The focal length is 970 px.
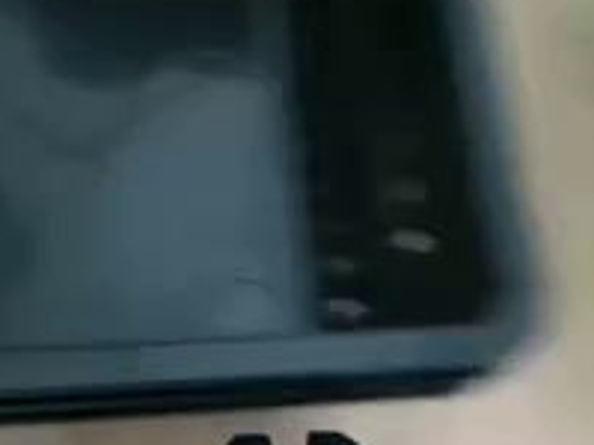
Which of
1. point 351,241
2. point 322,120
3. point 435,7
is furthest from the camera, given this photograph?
point 322,120

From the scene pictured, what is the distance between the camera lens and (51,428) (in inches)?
6.07

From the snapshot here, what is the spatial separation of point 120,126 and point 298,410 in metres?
0.062

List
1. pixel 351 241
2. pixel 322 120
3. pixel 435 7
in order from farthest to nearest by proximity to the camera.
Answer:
pixel 322 120, pixel 351 241, pixel 435 7

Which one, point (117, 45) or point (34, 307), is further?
point (117, 45)

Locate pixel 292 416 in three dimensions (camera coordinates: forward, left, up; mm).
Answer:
(161, 1, -33)

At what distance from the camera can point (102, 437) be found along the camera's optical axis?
6.09 inches

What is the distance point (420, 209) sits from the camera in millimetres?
123

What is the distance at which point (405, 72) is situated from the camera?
13.2 cm

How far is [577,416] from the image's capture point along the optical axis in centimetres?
16.8

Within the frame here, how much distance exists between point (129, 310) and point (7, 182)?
33 millimetres

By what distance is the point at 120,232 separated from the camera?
0.169m

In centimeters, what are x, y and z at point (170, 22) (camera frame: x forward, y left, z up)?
(18.9, 2.5, 3.8)

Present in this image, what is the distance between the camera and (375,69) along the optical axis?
14.4cm

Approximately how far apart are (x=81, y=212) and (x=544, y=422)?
0.088 metres

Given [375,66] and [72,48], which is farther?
[72,48]

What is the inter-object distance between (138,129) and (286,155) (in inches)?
1.09

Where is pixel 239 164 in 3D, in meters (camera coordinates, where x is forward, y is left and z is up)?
(0.177, 0.011, 0.010)

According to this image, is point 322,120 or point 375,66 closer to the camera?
point 375,66

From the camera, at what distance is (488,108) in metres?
0.113

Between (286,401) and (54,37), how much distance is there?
110 mm

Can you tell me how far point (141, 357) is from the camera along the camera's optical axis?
9.4 cm
